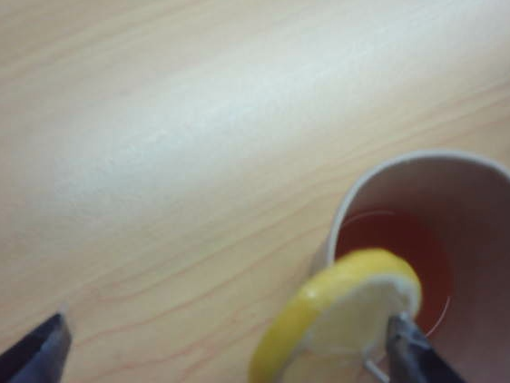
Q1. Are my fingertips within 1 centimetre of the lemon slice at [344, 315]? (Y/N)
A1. N

